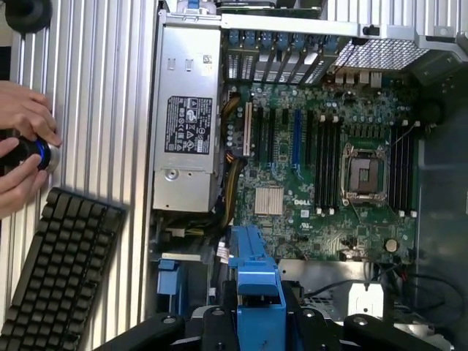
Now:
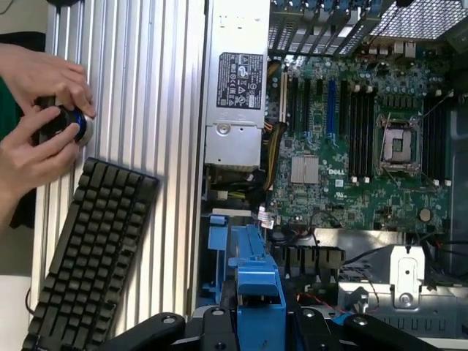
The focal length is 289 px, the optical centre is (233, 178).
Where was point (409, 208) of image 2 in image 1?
[375, 239]
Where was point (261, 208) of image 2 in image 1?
[220, 243]
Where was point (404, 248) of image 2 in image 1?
[363, 286]
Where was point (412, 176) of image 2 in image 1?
[379, 206]
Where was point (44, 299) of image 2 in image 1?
[6, 331]
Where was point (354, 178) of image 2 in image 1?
[318, 209]
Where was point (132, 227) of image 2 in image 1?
[96, 259]
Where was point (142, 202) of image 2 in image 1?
[106, 234]
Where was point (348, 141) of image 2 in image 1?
[314, 171]
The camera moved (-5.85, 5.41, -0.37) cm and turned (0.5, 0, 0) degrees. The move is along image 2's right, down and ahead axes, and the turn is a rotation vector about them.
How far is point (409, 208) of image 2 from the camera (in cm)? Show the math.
Same point in image 1: (375, 239)
Lens distortion: small
Without the rotation = (375, 239) rotated by (-0.5, 0, 0) degrees = (375, 242)
Shift in x = 375 - 409 = -34 px
Pixels from centre = 375 - 233 = 142 px
Depth = (focal length * move right - pixels from centre * move ahead) / shift = (289 * (-5.85) - 142 * (-0.37)) / (-34) = (-1690.65 - (-52.54)) / (-34) = -1638.11 / (-34) = 48.2 cm
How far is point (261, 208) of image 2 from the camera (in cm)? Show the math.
Same point in image 1: (220, 243)
Lens distortion: small
Without the rotation = (220, 243) rotated by (-0.5, 0, 0) degrees = (220, 246)
Shift in x = 220 - 261 = -41 px
Pixels from centre = 220 - 233 = -13 px
Depth = (focal length * move right - pixels from centre * move ahead) / shift = (289 * (-5.85) - (-13) * (-0.37)) / (-41) = (-1690.65 - 4.81) / (-41) = -1695.46 / (-41) = 41.4 cm
